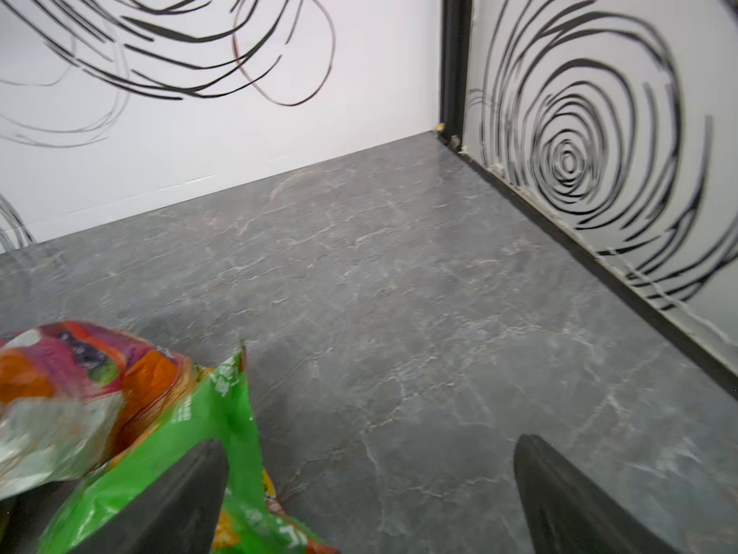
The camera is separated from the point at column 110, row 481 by 11.9 cm.
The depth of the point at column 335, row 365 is 21.4 cm.
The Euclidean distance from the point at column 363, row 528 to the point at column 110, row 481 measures 11.0 cm.
